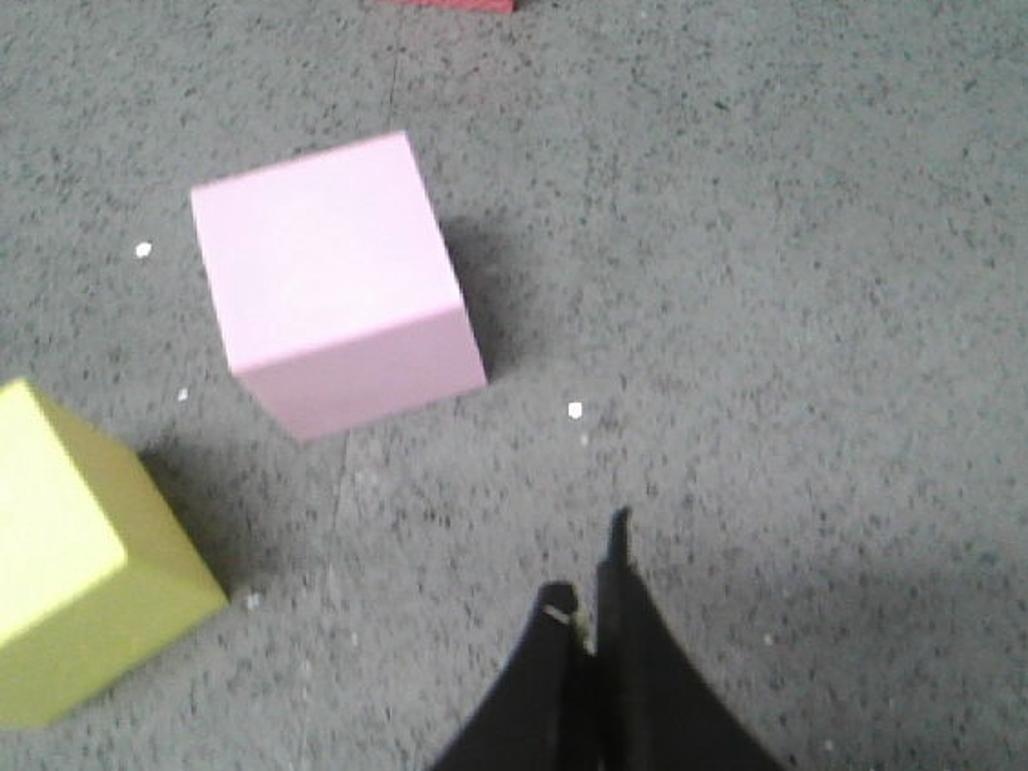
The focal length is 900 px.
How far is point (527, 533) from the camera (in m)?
0.275
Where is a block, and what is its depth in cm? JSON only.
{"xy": [347, 332], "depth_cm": 23.5}
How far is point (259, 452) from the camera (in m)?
0.286
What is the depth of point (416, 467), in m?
0.284
